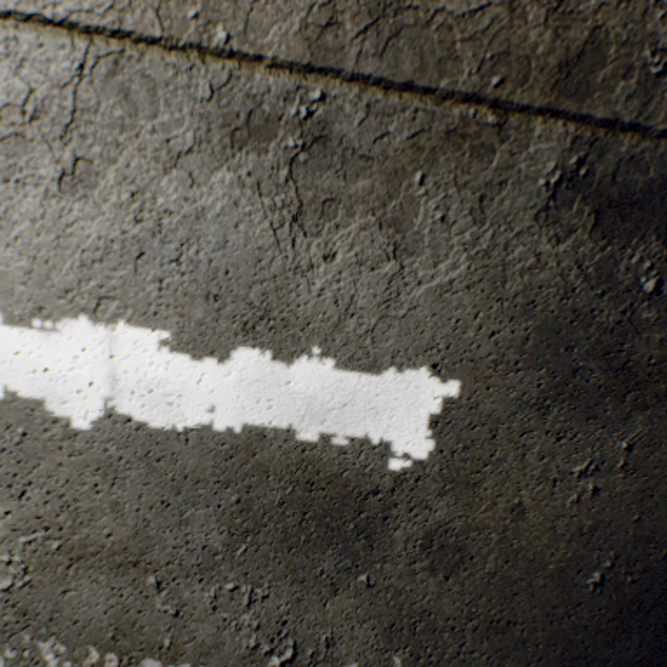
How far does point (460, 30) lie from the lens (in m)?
0.86

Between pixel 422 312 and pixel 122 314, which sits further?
pixel 422 312

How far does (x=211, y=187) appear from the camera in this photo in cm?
83

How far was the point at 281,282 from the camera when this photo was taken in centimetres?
85

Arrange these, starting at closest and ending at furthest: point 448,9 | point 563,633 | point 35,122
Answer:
point 35,122
point 448,9
point 563,633

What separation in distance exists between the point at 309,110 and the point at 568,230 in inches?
16.9

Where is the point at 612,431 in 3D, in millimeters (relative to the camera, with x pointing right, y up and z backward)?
(453, -167, -942)

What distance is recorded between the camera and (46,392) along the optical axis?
2.62 feet

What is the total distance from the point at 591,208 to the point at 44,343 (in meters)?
0.85

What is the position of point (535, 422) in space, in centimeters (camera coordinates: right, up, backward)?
(32, -15, -92)

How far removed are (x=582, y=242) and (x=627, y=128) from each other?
0.17 m

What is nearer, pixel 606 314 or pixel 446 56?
pixel 446 56

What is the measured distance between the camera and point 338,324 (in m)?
0.87

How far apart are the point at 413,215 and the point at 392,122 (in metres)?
0.13

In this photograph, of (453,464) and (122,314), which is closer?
(122,314)

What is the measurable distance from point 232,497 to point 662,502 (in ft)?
2.37

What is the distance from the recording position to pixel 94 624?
794 millimetres

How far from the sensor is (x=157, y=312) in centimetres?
82

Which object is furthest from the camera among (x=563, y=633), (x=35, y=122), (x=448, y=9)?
(x=563, y=633)

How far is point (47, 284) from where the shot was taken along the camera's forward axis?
2.62 feet

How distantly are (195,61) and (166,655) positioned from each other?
0.88m

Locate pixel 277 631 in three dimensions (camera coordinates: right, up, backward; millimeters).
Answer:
(-91, -486, -842)

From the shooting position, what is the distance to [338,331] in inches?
34.2
